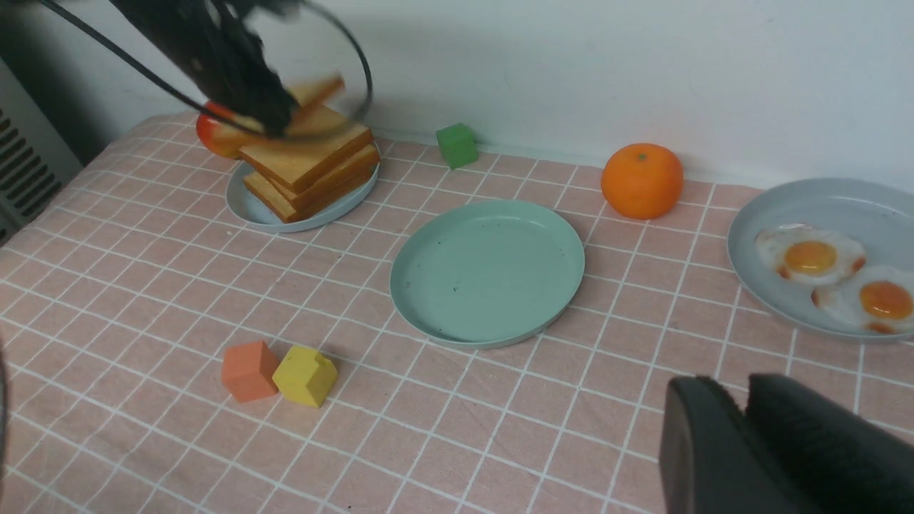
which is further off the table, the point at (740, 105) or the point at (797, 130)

It's the point at (740, 105).

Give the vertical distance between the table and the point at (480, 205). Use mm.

Its height is 17 millimetres.

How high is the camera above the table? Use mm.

The camera is at 449 millimetres.

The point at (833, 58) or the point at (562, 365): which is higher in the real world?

The point at (833, 58) is higher.

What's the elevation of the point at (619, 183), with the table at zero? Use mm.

It's 43 millimetres up.

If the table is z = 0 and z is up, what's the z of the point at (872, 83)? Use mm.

Its height is 114 millimetres.

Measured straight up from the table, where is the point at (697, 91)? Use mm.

It's 94 millimetres up.

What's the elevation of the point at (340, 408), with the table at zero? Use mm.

It's 0 millimetres up.

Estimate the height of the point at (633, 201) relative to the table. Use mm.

It's 29 millimetres up.

